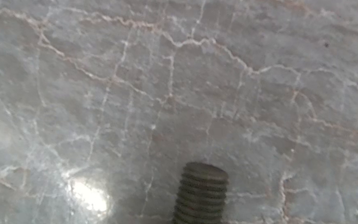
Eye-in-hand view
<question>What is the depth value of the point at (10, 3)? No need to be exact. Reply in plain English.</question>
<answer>About 89 millimetres from the camera.</answer>
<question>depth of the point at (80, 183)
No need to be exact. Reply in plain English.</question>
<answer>97 millimetres or so.</answer>
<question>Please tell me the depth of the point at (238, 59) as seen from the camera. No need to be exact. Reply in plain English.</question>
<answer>Approximately 92 millimetres.</answer>
